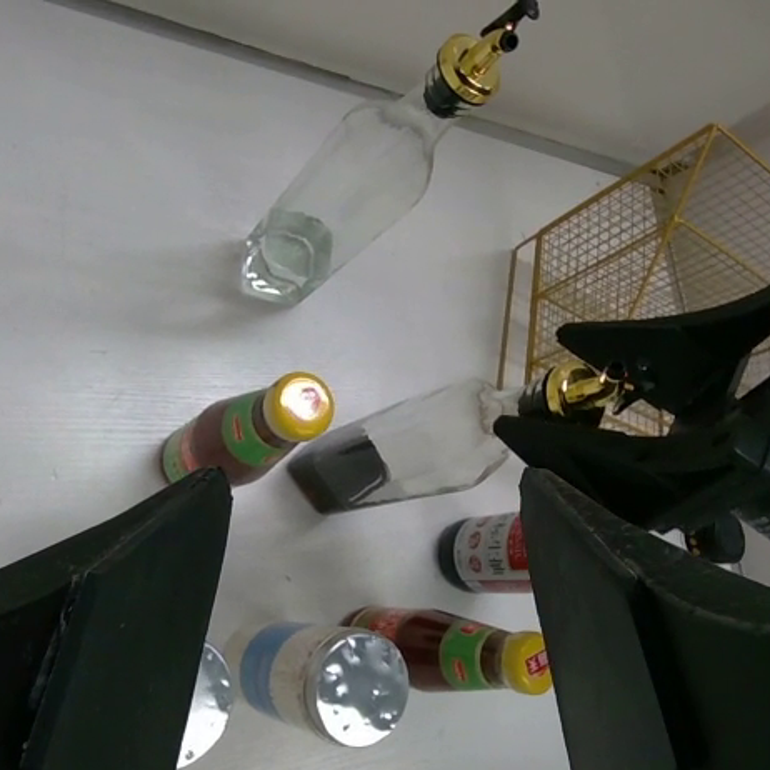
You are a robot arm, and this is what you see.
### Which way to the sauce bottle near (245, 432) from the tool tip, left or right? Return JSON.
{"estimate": "left"}

